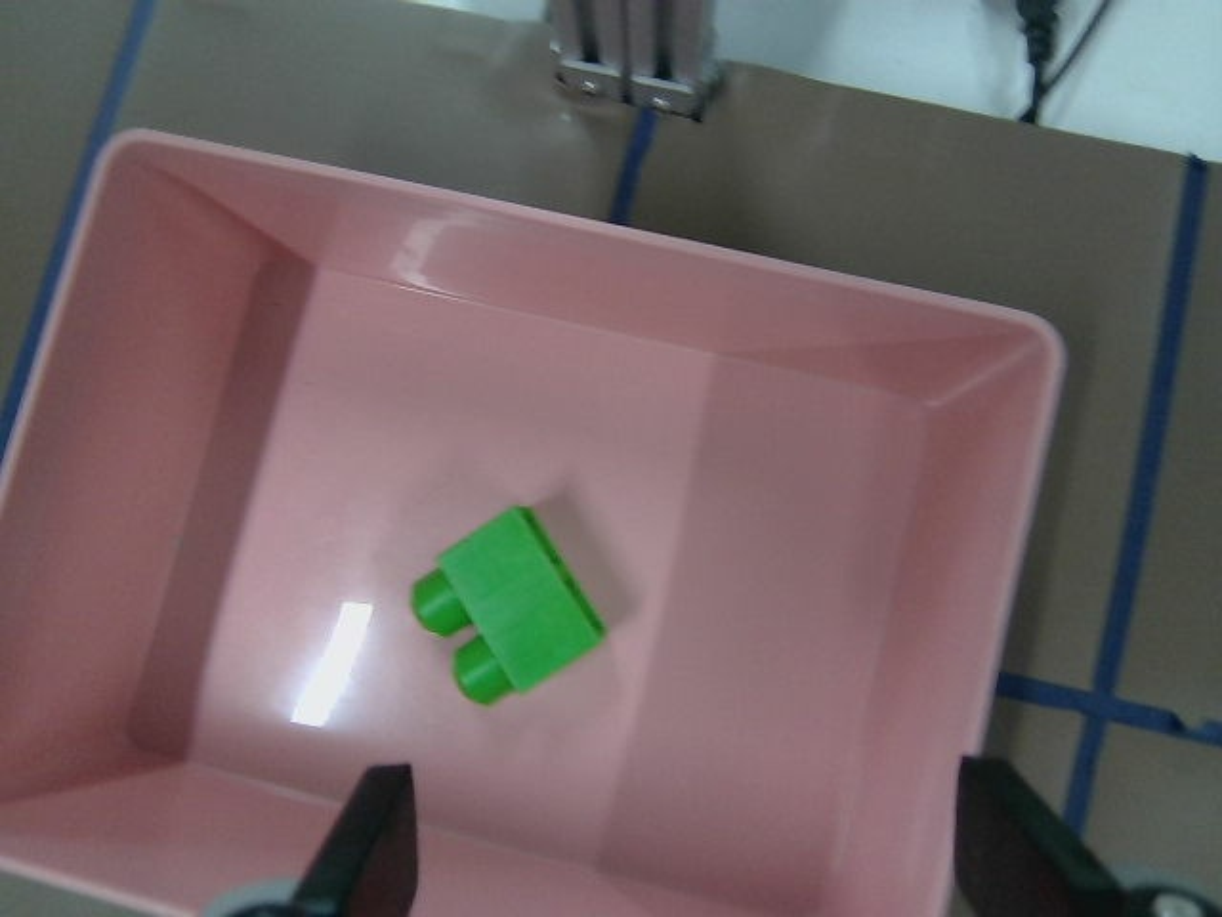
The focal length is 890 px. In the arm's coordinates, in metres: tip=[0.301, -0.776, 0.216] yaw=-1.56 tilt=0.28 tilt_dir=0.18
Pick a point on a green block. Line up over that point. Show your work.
Green block: at (503, 581)
Where the gripper would land: (673, 680)
Error right in the image ≈ -0.064 m
Error up in the image ≈ 0.041 m
Image right, in the arm's axes = (cos(yaw), sin(yaw)) = (cos(-1.56), sin(-1.56)) = (0.011, -1.000)
Image up, in the arm's axes = (-sin(yaw), cos(yaw)) = (1.000, 0.011)
Move = error right * image right + error up * image up = -0.064 * (0.011, -1.000) + 0.041 * (1.000, 0.011) = (0.040, 0.064) m
Target = tip + move = (0.301, -0.776) + (0.040, 0.064) = (0.341, -0.712) m
Length of the move = sqrt(0.040^2 + 0.064^2) = 0.075 m
Lined up already (within 0.02 m)? 0.075 >= 0.02, so no
